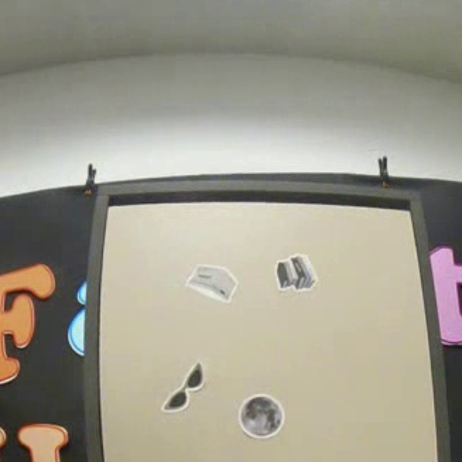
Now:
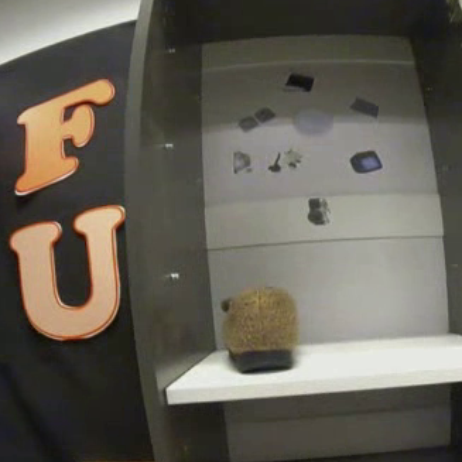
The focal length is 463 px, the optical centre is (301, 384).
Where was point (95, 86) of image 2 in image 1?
[35, 273]
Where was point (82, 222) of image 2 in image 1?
[26, 435]
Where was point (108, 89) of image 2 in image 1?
[48, 281]
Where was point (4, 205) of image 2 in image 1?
out of view
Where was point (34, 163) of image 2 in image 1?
out of view
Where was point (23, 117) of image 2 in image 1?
out of view
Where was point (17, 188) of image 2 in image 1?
out of view
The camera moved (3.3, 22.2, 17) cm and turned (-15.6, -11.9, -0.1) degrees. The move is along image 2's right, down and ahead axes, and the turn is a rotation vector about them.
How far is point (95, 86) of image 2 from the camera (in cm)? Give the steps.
In image 1: (35, 273)
Lens distortion: too large to triangulate
Depth by eye ≈ 73.5 cm
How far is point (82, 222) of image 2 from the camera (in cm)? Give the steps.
In image 1: (26, 435)
Lens distortion: too large to triangulate
Depth by eye ≈ 77.5 cm
